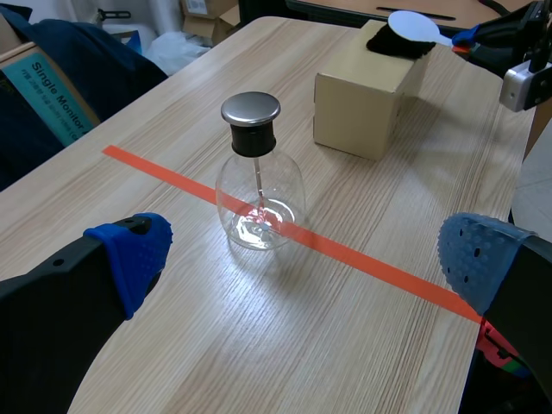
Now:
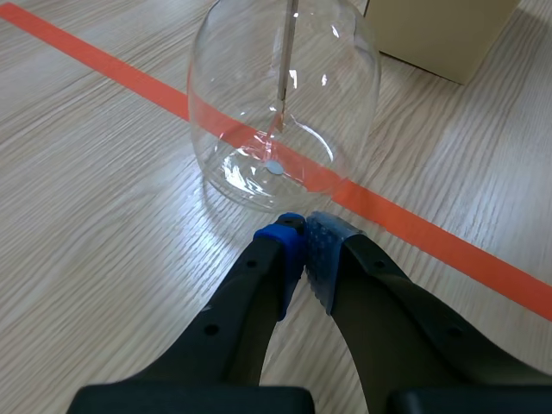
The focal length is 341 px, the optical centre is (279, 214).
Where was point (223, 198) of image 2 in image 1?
[238, 246]
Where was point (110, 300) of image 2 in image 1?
[189, 299]
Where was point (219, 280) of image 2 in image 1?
[238, 285]
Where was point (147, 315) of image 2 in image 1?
[206, 304]
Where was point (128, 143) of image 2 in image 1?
[187, 221]
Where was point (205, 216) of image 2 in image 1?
[230, 256]
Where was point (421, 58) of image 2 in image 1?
[350, 148]
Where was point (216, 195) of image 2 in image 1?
[235, 244]
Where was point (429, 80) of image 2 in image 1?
[356, 161]
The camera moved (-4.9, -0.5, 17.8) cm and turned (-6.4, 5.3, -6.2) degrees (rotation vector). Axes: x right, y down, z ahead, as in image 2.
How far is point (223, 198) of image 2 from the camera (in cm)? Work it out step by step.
Match in image 1: (238, 246)
Lens distortion: small
Without the rotation = (238, 246) rotated by (6.4, -5.3, 6.2) degrees = (205, 202)
Disparity in x = 205 - 223 = -18 px
Pixels from centre = 205 - 279 = -74 px
Depth = (focal length · move right - pixels from centre · move ahead) / disparity = (341 · (-4.9) - (-74) · 17.8) / (-18) = (-1670.9 - (-1317.2)) / (-18) = -353.7 / (-18) = 19.6 cm
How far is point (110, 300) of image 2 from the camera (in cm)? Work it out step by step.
Match in image 1: (189, 299)
Lens distortion: small
Without the rotation = (189, 299) rotated by (6.4, -5.3, 6.2) degrees = (150, 250)
Disparity in y = 250 - 300 = -50 px
Pixels from centre = 250 - 214 = 36 px
Depth = (focal length · move down - pixels from centre · move ahead) / disparity = (341 · (-0.5) - 36 · 17.8) / (-50) = (-170.5 - 640.8) / (-50) = -811.3 / (-50) = 16.2 cm
